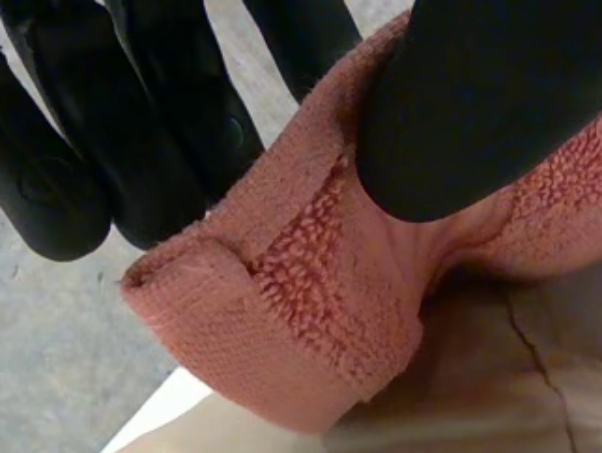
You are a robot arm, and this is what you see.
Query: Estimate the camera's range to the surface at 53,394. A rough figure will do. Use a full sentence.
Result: In camera coordinates, the surface at 53,394 has a depth of 0.57 meters.
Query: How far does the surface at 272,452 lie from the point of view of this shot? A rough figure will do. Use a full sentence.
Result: From the lens, the surface at 272,452 is about 0.21 meters away.
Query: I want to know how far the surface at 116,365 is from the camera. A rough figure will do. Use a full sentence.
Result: From where the picture was taken, the surface at 116,365 is about 0.59 meters away.
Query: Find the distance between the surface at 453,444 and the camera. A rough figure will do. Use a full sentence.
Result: Seen from the camera, the surface at 453,444 lies at a depth of 0.19 meters.
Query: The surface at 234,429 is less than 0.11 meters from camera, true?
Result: No
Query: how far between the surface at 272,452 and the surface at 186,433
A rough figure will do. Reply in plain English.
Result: Straight-line distance, the surface at 272,452 to the surface at 186,433: 0.04 meters.
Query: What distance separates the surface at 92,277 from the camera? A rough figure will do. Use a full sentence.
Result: The depth at the surface at 92,277 is 0.58 meters.
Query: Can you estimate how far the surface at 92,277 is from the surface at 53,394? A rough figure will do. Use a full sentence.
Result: Between the surface at 53,394 and the surface at 92,277, the distance is 0.10 meters.
